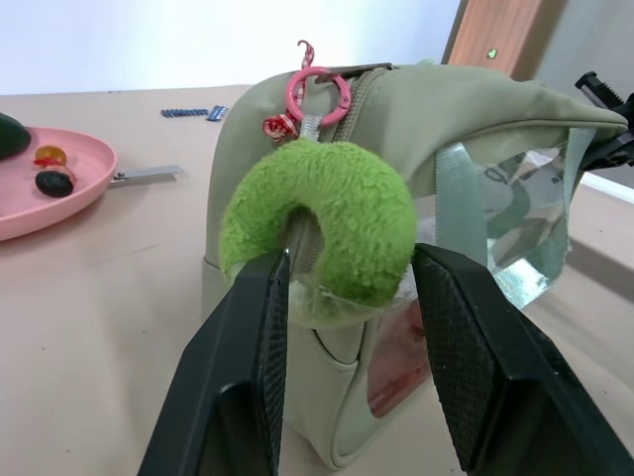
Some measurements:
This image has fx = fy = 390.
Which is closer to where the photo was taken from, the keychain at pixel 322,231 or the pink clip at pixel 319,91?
The keychain
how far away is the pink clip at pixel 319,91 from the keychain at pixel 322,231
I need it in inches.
About 2.3 inches
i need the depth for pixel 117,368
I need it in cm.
About 19.6 centimetres
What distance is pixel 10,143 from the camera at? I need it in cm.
About 32.5 centimetres
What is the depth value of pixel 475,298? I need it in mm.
About 71 millimetres
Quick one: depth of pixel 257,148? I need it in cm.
About 15.1 centimetres
